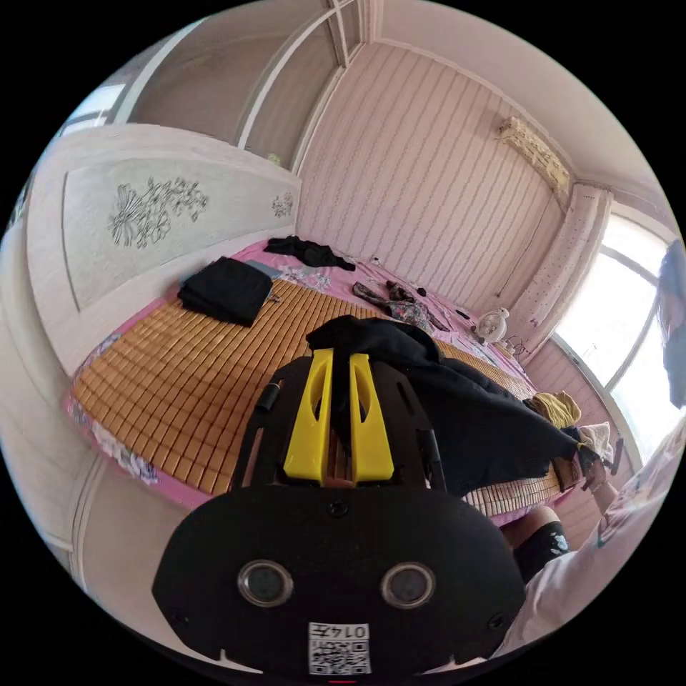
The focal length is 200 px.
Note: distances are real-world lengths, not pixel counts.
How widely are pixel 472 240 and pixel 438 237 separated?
38.0 centimetres

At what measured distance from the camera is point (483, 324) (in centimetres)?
132.3

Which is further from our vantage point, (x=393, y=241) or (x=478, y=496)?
(x=393, y=241)

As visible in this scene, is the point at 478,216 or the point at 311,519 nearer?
the point at 311,519

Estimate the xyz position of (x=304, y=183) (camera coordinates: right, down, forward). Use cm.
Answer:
(-37.8, -149.9, 142.0)

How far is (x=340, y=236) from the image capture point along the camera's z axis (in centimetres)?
172.2

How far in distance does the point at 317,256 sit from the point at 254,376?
1044 mm

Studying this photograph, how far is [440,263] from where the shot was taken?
179.3 centimetres

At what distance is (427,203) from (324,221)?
3.221 ft

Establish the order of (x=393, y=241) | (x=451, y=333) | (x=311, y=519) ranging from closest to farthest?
(x=311, y=519) → (x=451, y=333) → (x=393, y=241)

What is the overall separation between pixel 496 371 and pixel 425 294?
2.890 ft

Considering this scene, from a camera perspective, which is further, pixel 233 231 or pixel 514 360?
pixel 514 360

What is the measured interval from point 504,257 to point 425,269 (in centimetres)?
95.4

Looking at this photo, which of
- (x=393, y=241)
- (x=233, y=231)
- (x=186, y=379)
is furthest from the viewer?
(x=393, y=241)

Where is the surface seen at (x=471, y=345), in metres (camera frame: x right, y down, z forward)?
(0.813, -0.028, 1.156)

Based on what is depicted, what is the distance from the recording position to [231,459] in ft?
0.890

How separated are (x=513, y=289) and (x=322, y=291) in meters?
2.302

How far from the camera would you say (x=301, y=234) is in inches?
67.74

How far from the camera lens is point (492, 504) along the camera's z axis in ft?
1.138

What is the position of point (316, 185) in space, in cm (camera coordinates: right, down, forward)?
(-26.7, -147.2, 143.4)

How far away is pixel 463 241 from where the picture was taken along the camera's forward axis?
162.5cm

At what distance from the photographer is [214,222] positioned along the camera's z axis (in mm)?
605

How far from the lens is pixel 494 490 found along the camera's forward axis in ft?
1.246
